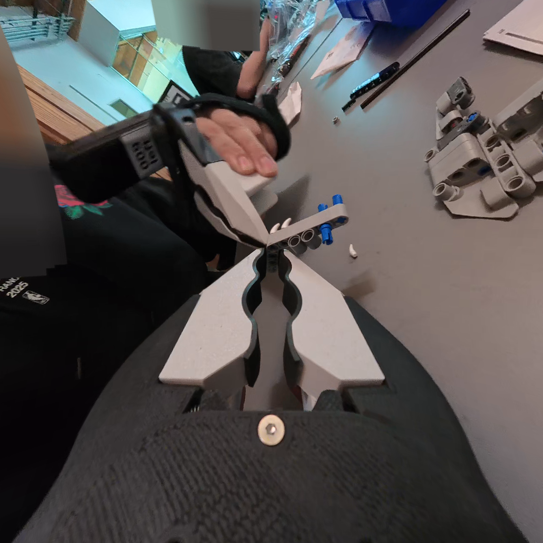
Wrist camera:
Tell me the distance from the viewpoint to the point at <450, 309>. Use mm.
107 mm
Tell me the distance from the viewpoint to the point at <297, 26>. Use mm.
687 mm
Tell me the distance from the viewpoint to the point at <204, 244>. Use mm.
355 mm
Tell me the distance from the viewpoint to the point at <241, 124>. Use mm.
182 mm
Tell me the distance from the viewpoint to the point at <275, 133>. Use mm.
213 mm
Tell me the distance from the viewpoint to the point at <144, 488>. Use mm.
42 mm
